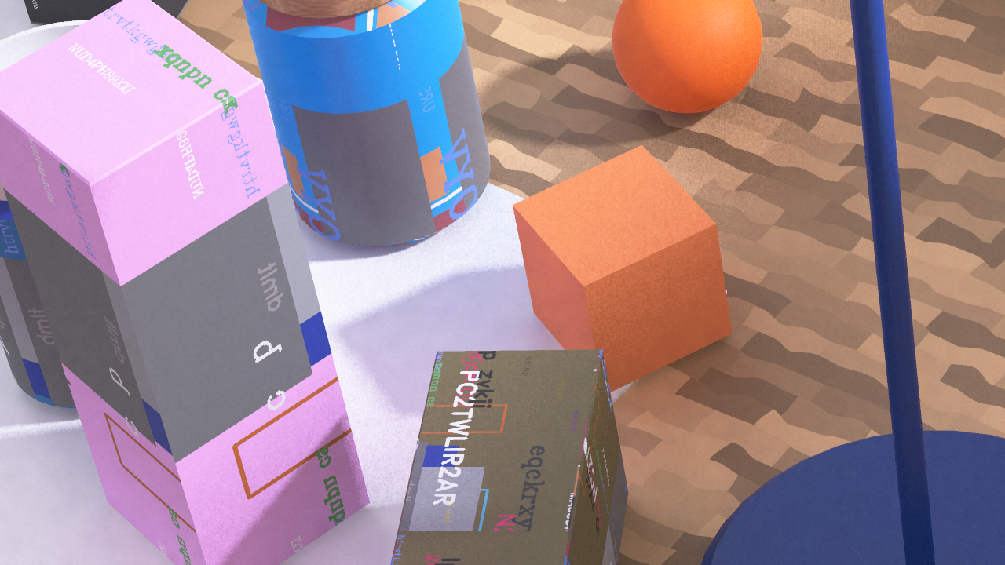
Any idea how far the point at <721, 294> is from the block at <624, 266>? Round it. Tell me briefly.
Somewhere around 0.05m.

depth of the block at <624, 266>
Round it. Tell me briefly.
I'd estimate 1.21m.

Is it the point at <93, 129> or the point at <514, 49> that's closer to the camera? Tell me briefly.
I'd say the point at <93, 129>.

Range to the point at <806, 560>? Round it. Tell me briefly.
1.14m, roughly.

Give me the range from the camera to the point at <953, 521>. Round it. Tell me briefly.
It's 1.14m away.

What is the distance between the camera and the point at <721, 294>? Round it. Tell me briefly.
Looks like 1.24m.

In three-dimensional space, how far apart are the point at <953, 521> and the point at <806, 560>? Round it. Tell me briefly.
Looks like 0.05m.

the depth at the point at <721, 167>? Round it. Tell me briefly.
Its depth is about 1.32m.

